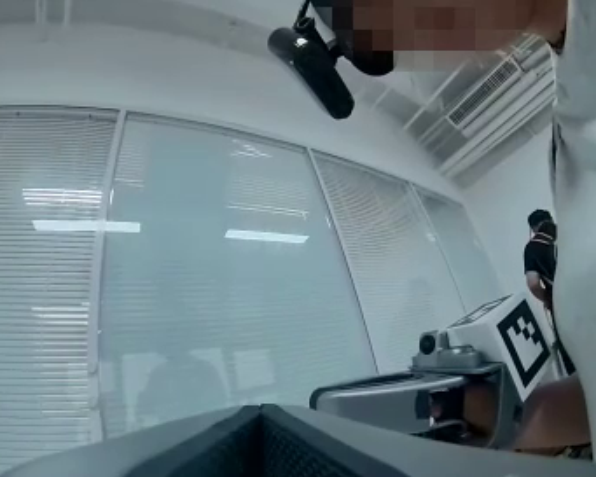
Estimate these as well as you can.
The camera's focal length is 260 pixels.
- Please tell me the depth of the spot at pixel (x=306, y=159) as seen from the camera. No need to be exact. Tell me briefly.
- Somewhere near 163 cm.
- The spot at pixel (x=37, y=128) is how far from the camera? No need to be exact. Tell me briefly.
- Roughly 83 cm from the viewpoint.
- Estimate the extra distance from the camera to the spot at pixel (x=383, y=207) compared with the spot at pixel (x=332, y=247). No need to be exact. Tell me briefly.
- It's 49 cm deeper.
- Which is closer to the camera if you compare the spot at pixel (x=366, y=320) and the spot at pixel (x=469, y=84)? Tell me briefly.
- The spot at pixel (x=366, y=320) is the nearer one.
